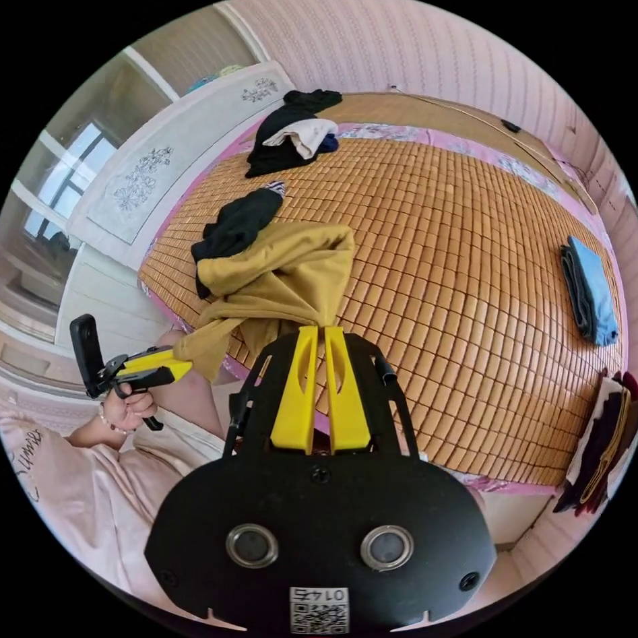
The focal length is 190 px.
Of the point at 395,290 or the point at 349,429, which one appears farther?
the point at 395,290

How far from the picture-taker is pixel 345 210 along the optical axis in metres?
0.393

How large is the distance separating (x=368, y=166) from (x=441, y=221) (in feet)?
0.921

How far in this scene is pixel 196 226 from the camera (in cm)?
59.7

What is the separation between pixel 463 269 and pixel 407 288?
4.87 inches

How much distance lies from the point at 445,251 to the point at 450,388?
24.8 centimetres

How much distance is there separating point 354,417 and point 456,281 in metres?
0.334

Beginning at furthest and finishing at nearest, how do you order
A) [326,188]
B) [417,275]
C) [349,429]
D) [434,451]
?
1. [326,188]
2. [417,275]
3. [434,451]
4. [349,429]

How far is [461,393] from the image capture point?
0.767 ft

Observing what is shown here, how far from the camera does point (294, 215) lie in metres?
0.433

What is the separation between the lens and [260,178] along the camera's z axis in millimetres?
559

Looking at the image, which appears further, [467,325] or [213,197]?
[213,197]

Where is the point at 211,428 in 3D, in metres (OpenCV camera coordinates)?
(-0.235, 0.235, 0.330)

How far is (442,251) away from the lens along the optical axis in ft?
0.993

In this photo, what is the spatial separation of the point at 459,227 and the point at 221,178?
3.195 feet

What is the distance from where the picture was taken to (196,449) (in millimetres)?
272

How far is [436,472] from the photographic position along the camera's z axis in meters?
0.039

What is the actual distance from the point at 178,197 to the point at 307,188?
877 mm

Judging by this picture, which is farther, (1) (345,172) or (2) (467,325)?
(1) (345,172)

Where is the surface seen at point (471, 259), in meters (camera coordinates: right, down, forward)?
(0.290, -0.116, 0.280)

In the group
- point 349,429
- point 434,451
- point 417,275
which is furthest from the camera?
point 417,275

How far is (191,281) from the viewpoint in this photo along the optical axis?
486mm

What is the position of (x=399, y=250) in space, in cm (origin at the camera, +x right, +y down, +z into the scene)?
(15.2, -13.2, 32.7)
